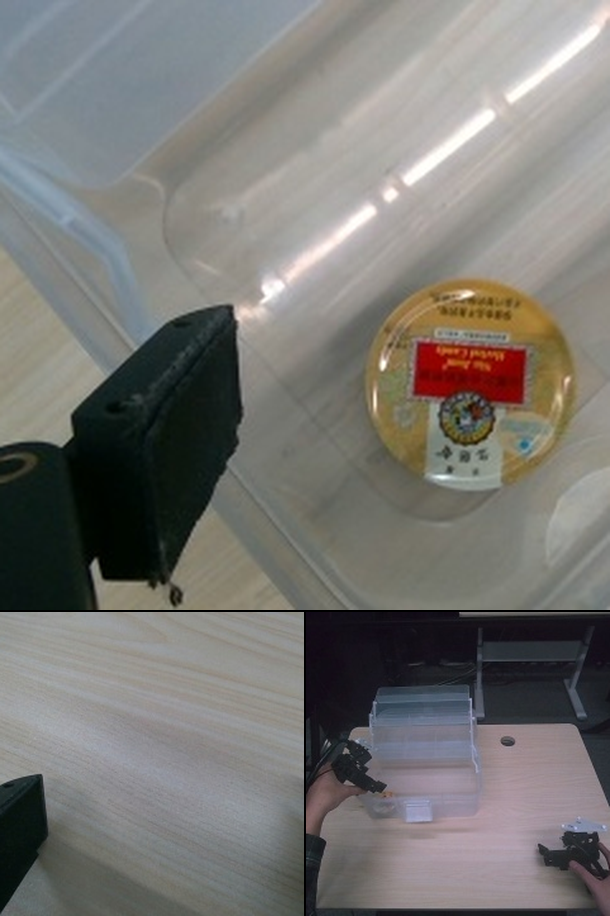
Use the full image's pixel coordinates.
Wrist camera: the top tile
What's the tin located at (471, 382)'s width (meters)? Use a full sentence.
The estimated width of the tin located at (471, 382) is 0.068 m.
Estimate the camera's range to the tin located at (471, 382). [meters] Use a full sentence.
The z-distance from the camera to the tin located at (471, 382) is 0.183 m.
